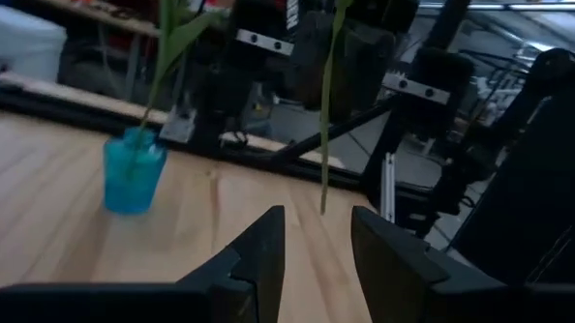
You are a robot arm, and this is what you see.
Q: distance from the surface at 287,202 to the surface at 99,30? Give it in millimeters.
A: 2774 millimeters
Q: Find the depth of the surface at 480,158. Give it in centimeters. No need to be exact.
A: 71 centimeters
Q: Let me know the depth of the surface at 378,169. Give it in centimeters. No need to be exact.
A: 67 centimeters
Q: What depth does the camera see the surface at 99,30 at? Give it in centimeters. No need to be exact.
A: 257 centimeters
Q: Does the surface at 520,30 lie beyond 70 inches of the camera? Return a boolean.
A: true
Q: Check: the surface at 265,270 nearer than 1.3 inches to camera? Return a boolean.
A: false
